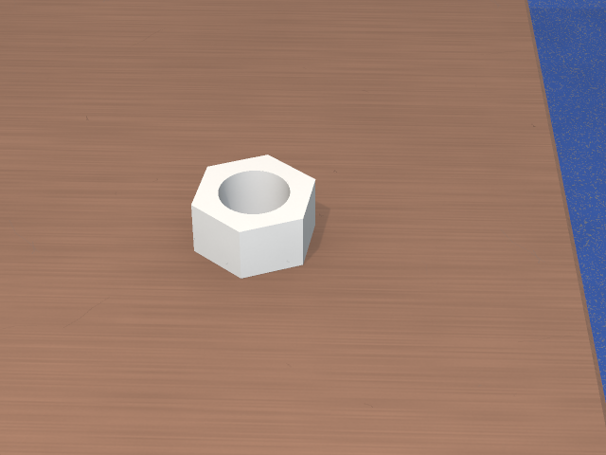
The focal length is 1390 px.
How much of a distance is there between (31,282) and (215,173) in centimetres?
7.3

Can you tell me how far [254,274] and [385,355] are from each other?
58 millimetres

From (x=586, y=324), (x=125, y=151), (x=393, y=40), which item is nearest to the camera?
(x=586, y=324)

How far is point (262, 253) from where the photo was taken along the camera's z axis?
1.532ft

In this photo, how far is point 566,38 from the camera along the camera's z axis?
6.955ft

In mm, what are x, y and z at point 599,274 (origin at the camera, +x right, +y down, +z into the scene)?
(360, 57, 1690)

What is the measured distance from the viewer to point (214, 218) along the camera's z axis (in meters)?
0.46

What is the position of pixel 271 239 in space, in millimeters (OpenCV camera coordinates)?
(-11, 4, 464)

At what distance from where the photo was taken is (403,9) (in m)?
0.61

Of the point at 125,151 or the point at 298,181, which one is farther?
the point at 125,151

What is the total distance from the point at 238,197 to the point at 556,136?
4.857 feet

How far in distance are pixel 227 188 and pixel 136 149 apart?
0.06 metres

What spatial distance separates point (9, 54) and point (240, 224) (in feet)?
0.57

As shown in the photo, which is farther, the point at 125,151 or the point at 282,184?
the point at 125,151

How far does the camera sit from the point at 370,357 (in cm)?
44.1

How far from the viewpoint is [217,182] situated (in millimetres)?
479

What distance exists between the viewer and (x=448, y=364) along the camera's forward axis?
0.44 meters

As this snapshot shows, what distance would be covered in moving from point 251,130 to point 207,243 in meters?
0.08

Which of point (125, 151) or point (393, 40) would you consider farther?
point (393, 40)

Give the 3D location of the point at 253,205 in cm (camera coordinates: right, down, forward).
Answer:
(-1.8, -0.8, 49.4)

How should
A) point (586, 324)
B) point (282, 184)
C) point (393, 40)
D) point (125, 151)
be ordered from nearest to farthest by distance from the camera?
1. point (586, 324)
2. point (282, 184)
3. point (125, 151)
4. point (393, 40)

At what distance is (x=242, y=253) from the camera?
464mm

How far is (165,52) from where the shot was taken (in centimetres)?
58.4
